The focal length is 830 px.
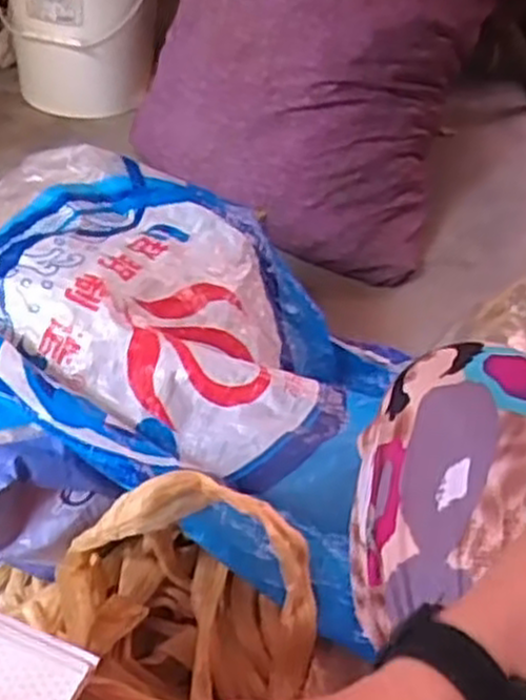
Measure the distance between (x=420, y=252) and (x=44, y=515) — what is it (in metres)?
0.77

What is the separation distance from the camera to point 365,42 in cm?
112.6

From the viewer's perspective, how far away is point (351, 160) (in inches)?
46.43

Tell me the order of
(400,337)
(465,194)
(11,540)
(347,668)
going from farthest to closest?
(465,194) → (400,337) → (11,540) → (347,668)

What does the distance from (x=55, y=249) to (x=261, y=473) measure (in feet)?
0.91

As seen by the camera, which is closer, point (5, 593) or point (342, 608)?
point (342, 608)

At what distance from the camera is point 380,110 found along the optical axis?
46.70 inches

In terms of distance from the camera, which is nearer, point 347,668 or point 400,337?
point 347,668

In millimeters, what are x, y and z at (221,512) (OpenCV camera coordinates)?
(-31, 121, 626)

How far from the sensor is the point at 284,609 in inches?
23.94

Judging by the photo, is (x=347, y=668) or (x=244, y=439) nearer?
(x=347, y=668)

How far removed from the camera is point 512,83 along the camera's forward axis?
191.9 centimetres

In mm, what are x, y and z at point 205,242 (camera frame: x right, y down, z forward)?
(-58, -108, 830)

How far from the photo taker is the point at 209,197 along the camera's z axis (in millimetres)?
867

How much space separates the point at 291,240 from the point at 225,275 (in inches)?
15.46

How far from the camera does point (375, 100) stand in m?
1.18

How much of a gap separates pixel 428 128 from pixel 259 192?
0.31 meters

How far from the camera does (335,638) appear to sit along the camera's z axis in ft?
2.03

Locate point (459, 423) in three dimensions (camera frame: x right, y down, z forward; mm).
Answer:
(101, 37, 433)

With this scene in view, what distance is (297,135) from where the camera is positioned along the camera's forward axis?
1164 millimetres

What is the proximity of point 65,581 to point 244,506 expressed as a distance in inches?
6.51

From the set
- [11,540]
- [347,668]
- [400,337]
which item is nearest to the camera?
[347,668]

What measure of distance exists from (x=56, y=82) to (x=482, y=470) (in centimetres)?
124.6
